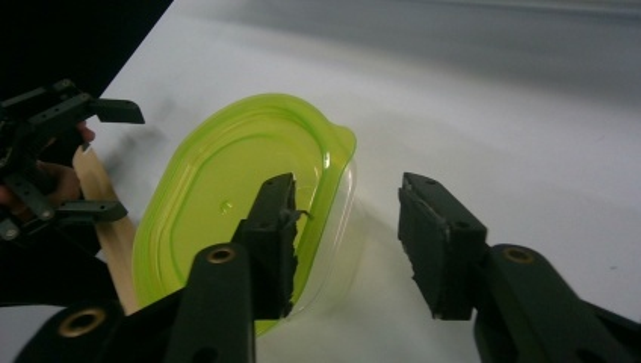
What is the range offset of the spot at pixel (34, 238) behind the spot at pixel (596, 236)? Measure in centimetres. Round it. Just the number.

12

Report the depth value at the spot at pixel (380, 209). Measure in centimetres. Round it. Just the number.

16

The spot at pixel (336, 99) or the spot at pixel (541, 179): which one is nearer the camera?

spot at pixel (541, 179)

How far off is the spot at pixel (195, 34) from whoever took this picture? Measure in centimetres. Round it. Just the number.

37

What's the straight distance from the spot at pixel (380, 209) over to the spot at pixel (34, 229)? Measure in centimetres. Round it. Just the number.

24

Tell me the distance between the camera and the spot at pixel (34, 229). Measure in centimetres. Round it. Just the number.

23

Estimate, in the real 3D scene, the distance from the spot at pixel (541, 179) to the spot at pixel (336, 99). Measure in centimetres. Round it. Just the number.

12

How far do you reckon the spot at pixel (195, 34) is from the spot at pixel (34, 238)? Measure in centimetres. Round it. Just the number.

26

